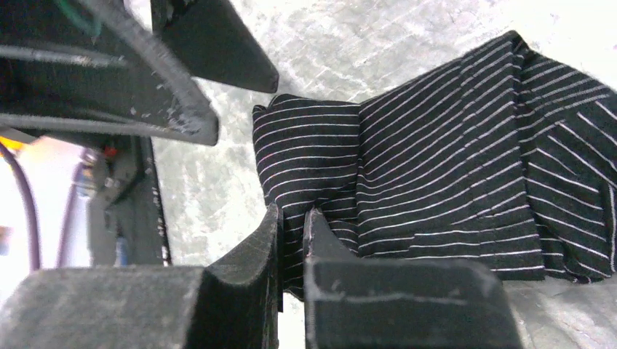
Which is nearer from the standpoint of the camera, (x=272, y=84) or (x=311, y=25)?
(x=272, y=84)

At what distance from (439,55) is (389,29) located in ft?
0.128

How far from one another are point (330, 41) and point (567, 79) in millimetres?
139

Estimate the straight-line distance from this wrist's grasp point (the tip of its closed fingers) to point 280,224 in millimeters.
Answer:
26

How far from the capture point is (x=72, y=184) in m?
0.419

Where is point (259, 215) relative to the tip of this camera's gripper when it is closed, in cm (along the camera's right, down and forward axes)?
(-3.1, 0.9, 6.0)

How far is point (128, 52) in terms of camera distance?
104 millimetres

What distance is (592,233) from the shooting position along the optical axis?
9.8 cm

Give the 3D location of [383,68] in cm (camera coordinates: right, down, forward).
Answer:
(4.0, -6.0, 18.1)

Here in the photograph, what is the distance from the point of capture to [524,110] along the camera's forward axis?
11.8cm

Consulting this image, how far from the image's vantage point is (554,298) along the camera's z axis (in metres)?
0.112

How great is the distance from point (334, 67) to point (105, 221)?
0.290m

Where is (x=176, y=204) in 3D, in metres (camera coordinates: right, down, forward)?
(-0.119, 0.027, 0.271)

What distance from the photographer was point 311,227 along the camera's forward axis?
0.374 feet

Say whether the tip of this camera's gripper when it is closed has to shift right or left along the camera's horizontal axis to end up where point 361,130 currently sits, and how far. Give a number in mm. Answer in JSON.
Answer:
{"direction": "right", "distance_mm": 31}

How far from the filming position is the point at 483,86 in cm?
12.6

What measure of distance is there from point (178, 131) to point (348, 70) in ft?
0.386

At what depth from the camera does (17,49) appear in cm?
10.2

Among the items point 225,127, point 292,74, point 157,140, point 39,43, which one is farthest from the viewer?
point 157,140

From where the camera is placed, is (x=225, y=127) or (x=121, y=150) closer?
(x=225, y=127)

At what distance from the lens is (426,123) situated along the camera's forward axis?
14.2 cm

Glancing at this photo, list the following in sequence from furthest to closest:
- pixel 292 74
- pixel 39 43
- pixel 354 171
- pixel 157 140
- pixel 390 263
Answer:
pixel 157 140, pixel 292 74, pixel 354 171, pixel 39 43, pixel 390 263

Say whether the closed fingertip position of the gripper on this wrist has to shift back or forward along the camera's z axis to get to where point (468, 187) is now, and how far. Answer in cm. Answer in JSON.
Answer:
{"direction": "back", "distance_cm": 2.7}

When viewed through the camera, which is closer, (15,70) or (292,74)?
(15,70)

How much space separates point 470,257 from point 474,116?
5.5 cm

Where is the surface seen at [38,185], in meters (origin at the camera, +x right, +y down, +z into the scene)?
(-0.455, 0.020, 0.514)

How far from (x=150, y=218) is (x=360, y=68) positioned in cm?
22.7
